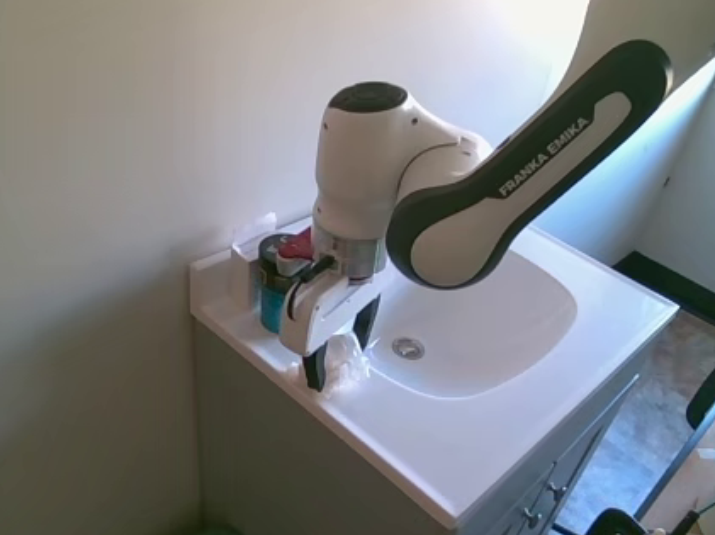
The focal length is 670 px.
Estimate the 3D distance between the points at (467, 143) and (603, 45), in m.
0.155
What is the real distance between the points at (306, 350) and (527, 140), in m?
0.309
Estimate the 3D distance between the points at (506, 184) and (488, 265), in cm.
7.3
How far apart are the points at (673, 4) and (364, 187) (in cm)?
27.7
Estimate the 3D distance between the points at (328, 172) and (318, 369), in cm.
24.0
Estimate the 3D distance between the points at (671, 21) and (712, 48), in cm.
4.6
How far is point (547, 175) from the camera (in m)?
0.525
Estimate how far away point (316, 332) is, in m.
0.703
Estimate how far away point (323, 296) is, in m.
0.678
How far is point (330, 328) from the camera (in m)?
0.727
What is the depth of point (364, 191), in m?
0.623
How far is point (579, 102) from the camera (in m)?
0.493
